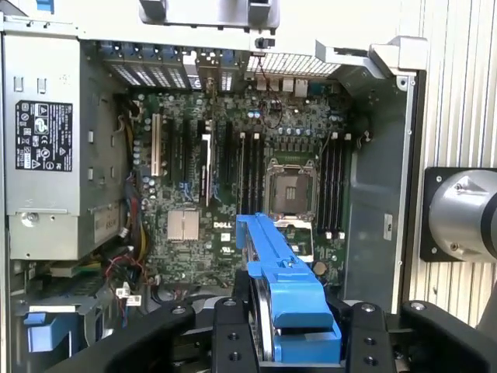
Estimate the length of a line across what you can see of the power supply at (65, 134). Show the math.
Actual size ≈ 21.1 cm
Edge pixels: (64, 38), (67, 259)
Size in pixels = √((67 − 64)² + (259 − 38)²) = 221 px
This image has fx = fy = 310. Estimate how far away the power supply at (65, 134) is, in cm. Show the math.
Depth = focal length × actual size ÷ size in pixels = 310 × 21.1 ÷ 221 = 29.6 cm
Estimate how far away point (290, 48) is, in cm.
30.0
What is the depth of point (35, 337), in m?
0.312
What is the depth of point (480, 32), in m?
0.503
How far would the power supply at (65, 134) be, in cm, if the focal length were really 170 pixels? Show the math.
Depth = focal length × actual size ÷ size in pixels = 170 × 21.1 ÷ 221 = 16.2 cm
